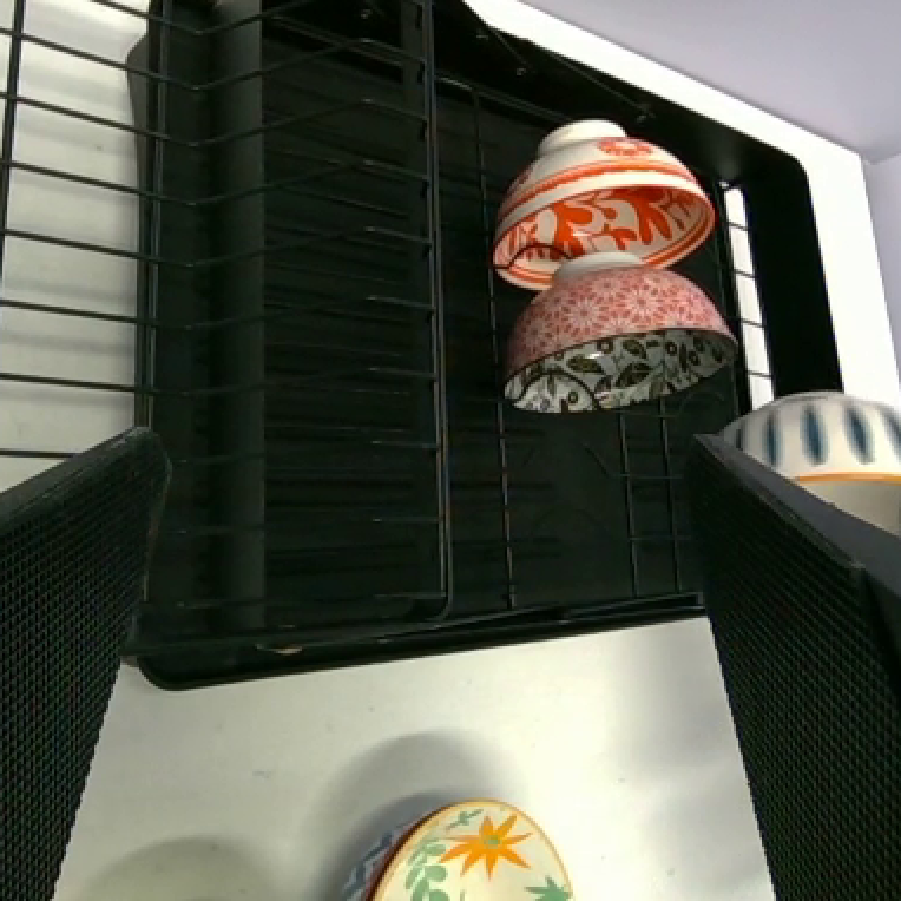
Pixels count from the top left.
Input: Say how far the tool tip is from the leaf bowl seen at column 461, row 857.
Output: 35.1 centimetres
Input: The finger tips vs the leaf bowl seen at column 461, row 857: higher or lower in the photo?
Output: higher
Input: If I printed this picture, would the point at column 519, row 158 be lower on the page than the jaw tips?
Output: no
